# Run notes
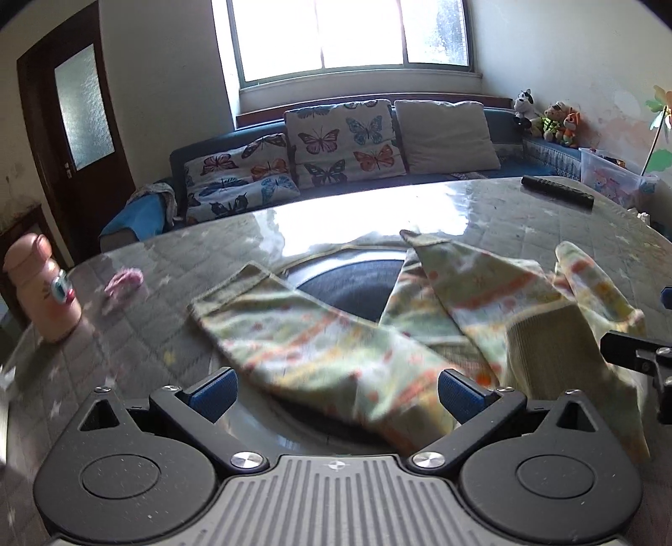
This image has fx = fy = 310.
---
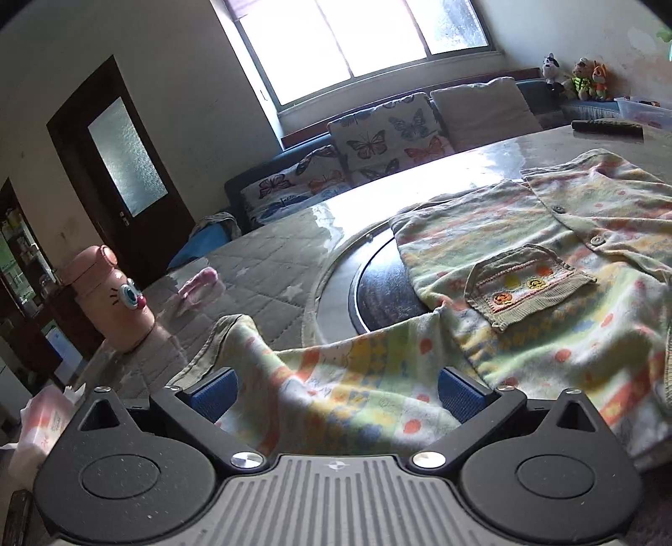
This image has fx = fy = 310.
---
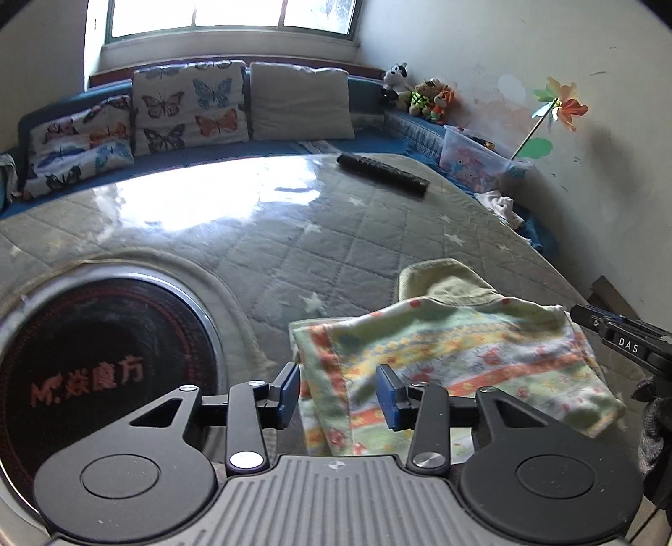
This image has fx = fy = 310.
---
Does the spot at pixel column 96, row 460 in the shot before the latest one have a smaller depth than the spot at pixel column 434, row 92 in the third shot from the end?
yes

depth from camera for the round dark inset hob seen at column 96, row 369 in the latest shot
about 16.9 cm

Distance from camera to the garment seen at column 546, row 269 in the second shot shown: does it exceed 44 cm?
no

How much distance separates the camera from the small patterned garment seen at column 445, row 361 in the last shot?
about 20.6 cm

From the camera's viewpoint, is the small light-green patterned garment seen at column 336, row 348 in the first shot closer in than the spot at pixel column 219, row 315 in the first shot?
yes

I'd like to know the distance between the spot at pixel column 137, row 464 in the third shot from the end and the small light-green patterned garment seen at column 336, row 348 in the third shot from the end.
about 21.0 cm

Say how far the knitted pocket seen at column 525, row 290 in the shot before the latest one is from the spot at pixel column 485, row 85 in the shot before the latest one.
about 188.8 cm

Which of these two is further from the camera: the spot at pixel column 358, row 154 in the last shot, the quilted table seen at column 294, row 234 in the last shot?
the spot at pixel column 358, row 154 in the last shot

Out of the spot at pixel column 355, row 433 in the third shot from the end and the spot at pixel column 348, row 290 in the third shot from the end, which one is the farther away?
the spot at pixel column 348, row 290 in the third shot from the end

